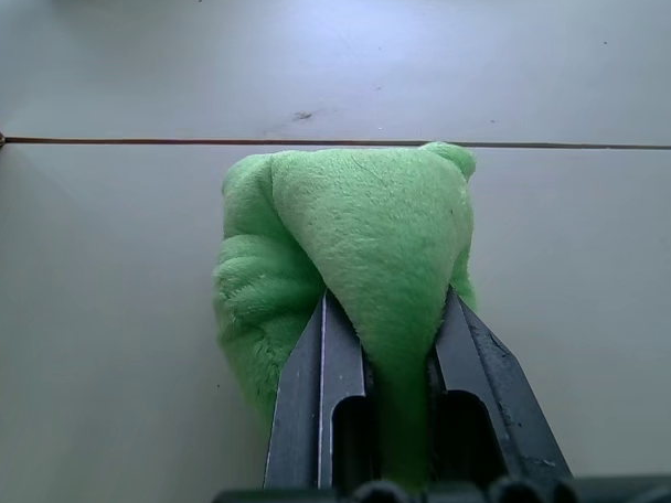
i need the depth for point (25,157)
[millimeters] Answer: Around 158 millimetres
depth of point (287,242)
[millimeters] Answer: Around 101 millimetres
Distance of point (355,392) from camera < 40 millimetres? Answer: No
Compared to point (286,301), how much farther from the lens is point (517,134) (millimeters)? Answer: Around 79 millimetres
How far apart are point (25,157) and point (355,392) in real space, point to point (millimeters)? Answer: Around 162 millimetres
